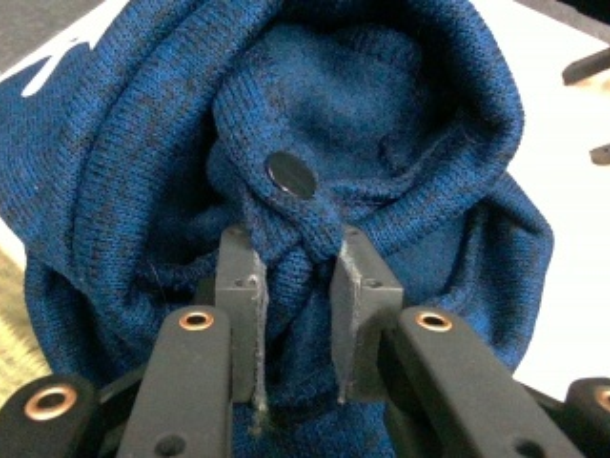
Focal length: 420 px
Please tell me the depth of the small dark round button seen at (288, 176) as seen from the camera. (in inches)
3.5 in
